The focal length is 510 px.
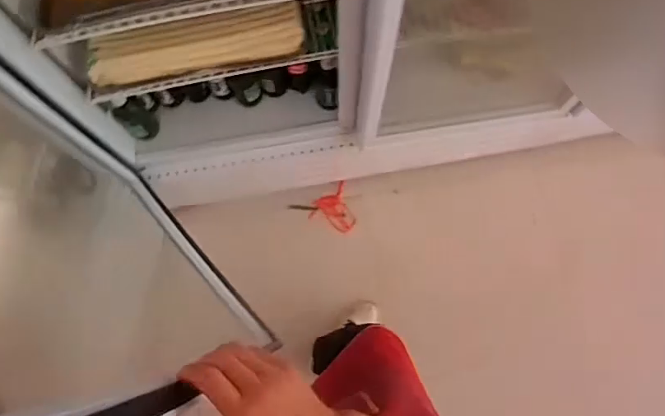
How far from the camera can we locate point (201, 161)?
1251 mm

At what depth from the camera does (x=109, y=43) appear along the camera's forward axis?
2.747 feet

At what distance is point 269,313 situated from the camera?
1614 millimetres

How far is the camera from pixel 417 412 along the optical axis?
0.603m

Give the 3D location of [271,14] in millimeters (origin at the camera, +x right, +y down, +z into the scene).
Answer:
(-110, -359, 884)

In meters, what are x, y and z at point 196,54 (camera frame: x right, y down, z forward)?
(-0.255, -0.288, 0.897)

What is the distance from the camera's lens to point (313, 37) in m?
1.005

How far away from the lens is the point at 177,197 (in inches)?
50.11

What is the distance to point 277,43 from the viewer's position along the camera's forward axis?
894mm

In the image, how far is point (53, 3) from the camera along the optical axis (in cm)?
70.2

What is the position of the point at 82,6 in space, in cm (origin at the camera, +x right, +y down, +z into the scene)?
(-41.0, -33.1, 71.2)

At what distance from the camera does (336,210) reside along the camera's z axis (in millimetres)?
1524
